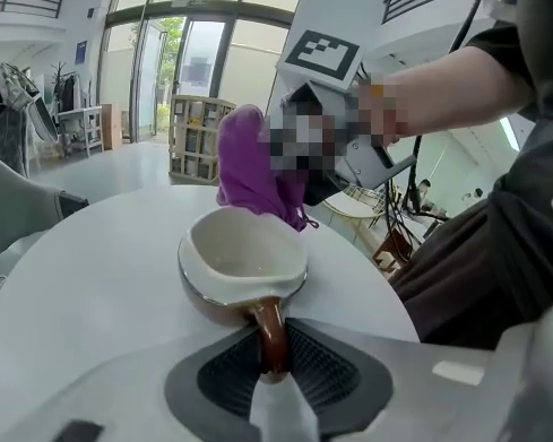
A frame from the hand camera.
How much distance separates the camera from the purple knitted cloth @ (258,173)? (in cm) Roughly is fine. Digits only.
16
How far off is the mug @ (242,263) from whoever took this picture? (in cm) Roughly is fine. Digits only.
15
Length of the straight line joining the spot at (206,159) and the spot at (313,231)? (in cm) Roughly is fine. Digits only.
182
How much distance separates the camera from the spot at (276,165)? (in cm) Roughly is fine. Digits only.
16
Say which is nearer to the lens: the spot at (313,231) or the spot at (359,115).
spot at (359,115)
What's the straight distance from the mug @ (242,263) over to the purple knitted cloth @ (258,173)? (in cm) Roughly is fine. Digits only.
8
